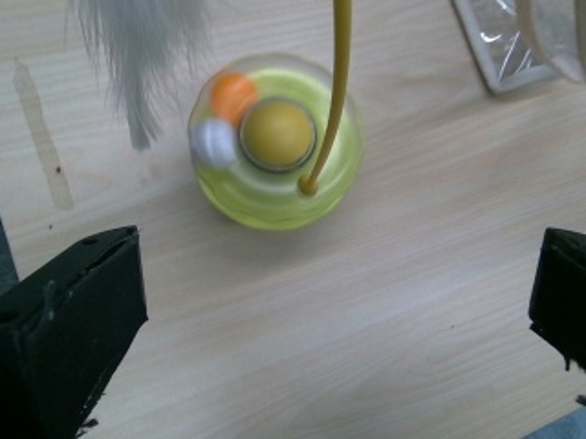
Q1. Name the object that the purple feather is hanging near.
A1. The feather is grey, not purple; it's near a round toy.

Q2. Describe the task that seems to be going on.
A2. The gripper seems to be approaching a round toy on a wooden surface, perhaps to pick it up.

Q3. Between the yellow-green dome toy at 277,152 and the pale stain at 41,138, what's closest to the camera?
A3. The yellow-green dome toy

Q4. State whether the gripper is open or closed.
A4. Wide open

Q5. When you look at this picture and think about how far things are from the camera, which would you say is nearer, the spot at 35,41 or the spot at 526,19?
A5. The spot at 526,19

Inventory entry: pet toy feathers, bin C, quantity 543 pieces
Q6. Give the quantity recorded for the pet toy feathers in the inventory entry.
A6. The recorded quantity is 543 pieces.

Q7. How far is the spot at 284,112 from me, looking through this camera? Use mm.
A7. 183 mm

